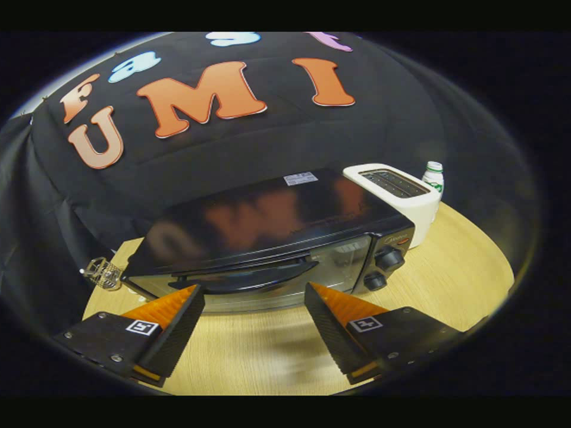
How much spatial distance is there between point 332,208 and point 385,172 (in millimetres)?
264

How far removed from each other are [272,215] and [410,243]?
6.91 inches

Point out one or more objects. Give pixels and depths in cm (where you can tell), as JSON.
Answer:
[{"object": "toaster oven", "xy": [278, 238], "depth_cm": 19.6}, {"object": "desk", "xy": [451, 279]}]

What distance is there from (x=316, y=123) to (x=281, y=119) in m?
0.11

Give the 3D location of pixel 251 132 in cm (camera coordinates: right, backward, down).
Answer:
(-9.0, -51.1, -27.0)

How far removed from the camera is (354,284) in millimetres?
252

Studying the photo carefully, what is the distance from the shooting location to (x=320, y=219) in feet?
0.70

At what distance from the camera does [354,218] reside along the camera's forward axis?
0.671 ft

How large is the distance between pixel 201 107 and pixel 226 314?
23.27 inches

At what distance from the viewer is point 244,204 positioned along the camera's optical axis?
0.934ft

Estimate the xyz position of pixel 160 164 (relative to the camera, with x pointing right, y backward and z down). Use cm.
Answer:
(-38.7, -50.9, -18.9)

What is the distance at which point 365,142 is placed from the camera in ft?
1.89

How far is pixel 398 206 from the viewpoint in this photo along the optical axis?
275 millimetres

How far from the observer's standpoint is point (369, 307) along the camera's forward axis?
0.10 meters

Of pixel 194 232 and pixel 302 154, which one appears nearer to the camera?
pixel 194 232

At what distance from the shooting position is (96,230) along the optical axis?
0.58m

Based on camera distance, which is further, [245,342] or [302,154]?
[302,154]

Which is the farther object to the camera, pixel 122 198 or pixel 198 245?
pixel 122 198
